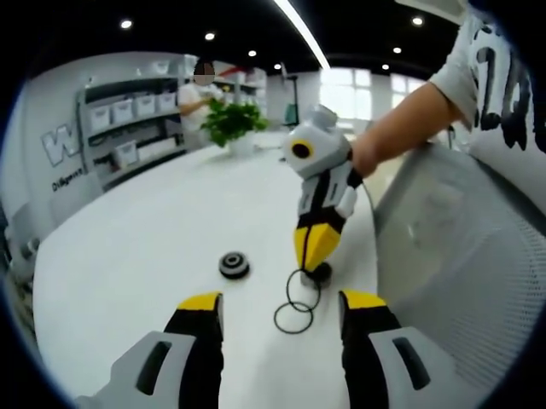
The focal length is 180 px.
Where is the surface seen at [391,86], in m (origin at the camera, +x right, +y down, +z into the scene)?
(2.877, -3.128, 3.147)

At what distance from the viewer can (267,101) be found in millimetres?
4355

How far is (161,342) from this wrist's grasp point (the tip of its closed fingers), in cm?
8.5

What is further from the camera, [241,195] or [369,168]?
[241,195]

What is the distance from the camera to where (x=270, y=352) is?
0.464ft

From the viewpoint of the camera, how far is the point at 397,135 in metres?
0.239

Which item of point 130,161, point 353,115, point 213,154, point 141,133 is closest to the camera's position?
point 213,154

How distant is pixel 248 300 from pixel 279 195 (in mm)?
292

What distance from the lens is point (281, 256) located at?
26.7 cm

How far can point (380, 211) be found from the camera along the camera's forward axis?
34.8 centimetres

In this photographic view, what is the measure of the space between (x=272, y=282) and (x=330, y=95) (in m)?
4.947

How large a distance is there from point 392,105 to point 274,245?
501.9 cm

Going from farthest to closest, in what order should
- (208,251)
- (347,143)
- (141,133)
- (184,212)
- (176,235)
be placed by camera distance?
1. (141,133)
2. (184,212)
3. (176,235)
4. (208,251)
5. (347,143)

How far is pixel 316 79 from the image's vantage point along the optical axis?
3.836m

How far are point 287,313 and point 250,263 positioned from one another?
9.9cm

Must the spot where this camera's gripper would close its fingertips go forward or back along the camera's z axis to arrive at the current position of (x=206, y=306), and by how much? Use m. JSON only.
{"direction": "back", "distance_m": 0.033}

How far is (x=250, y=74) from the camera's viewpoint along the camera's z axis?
323.4 centimetres

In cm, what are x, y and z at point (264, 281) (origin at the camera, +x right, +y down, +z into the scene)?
(-1.9, 9.6, 22.7)

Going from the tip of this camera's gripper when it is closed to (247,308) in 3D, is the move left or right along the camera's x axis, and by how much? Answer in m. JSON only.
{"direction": "left", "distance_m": 0.039}

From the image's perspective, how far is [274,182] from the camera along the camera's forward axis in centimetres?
53.1

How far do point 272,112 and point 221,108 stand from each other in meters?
4.257

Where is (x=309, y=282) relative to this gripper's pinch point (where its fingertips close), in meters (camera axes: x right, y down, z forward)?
(0.035, 0.031, 0.092)

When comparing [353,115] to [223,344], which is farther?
[353,115]

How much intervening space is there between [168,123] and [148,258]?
282.4cm

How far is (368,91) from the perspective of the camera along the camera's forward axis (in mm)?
3475

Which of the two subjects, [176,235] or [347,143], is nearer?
[347,143]

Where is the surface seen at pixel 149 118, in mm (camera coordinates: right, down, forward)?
(-1587, -1120, 1620)
